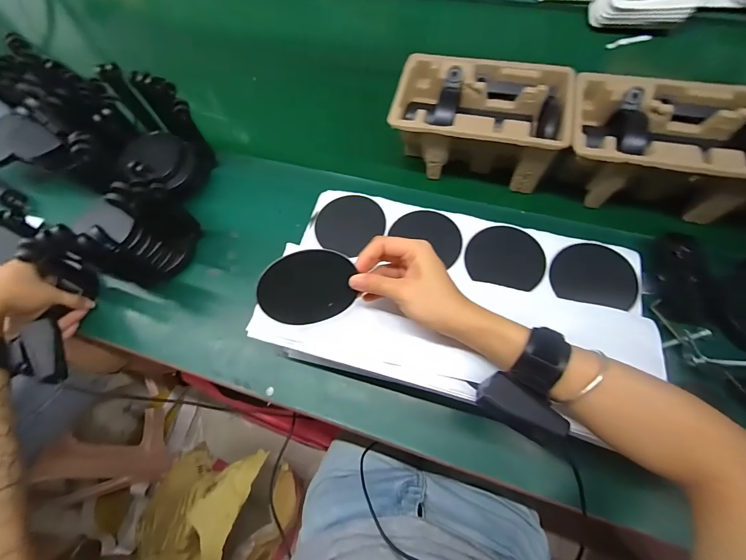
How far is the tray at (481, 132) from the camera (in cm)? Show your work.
Edges: (387, 122), (571, 122)
Physical span ~ 26.5 cm
Span in the image = 571 - 387 = 184 px
Focal length ~ 350 px
Depth = focal length * physical span / span in the image = 350 * 26.5 / 184 = 50.4 cm
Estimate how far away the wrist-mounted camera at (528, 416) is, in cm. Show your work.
Edges: (476, 391), (567, 449)
Physical span ~ 8.9 cm
Span in the image = sqrt((567 - 476)**2 + (449 - 391)**2) = 108 px
Depth = focal length * physical span / span in the image = 350 * 8.9 / 108 = 28.8 cm
